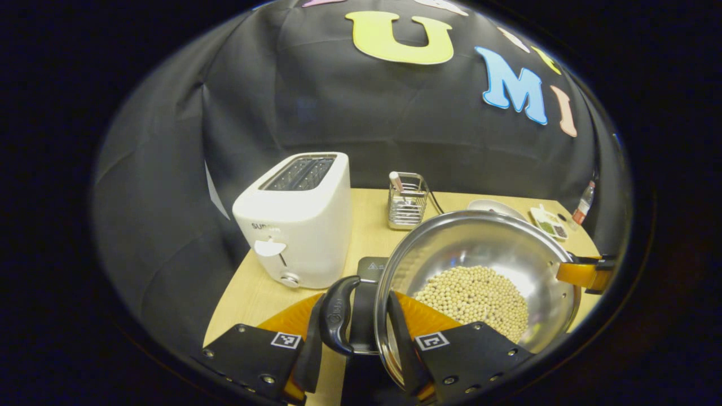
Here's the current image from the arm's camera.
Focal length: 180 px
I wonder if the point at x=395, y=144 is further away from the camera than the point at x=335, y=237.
Yes
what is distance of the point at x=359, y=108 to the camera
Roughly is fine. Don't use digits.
Seventeen inches
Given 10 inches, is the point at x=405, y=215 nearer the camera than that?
No
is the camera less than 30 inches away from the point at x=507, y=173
Yes
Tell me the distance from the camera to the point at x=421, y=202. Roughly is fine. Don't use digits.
Fifteen inches
